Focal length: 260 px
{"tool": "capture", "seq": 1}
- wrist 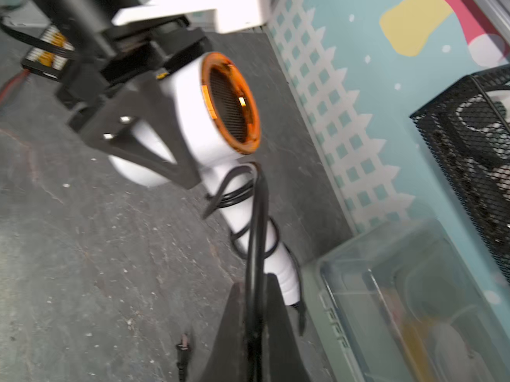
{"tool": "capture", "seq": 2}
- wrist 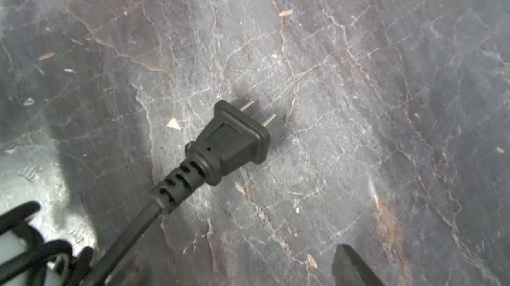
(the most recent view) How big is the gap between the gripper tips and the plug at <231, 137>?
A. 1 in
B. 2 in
B. 2 in

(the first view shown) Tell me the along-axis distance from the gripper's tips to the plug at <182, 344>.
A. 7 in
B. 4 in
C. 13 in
A. 7 in

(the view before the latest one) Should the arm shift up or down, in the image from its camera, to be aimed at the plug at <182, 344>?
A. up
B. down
B. down

